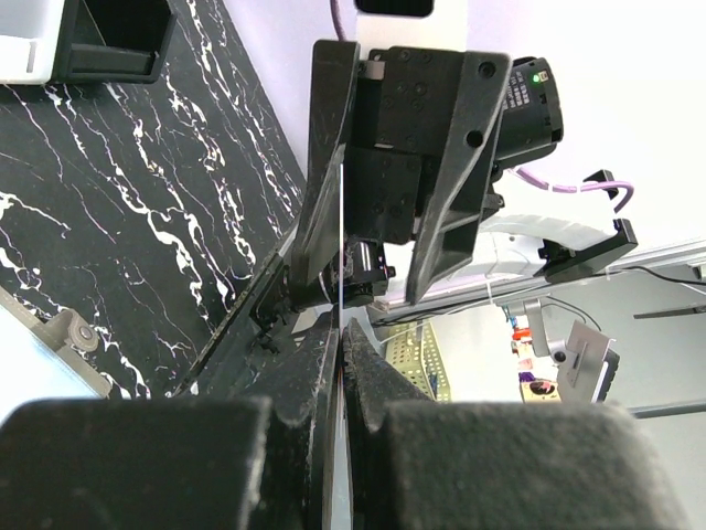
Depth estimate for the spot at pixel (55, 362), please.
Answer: Around 26.8 cm.
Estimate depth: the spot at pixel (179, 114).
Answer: Around 47.2 cm.
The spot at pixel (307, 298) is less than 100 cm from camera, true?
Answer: Yes.
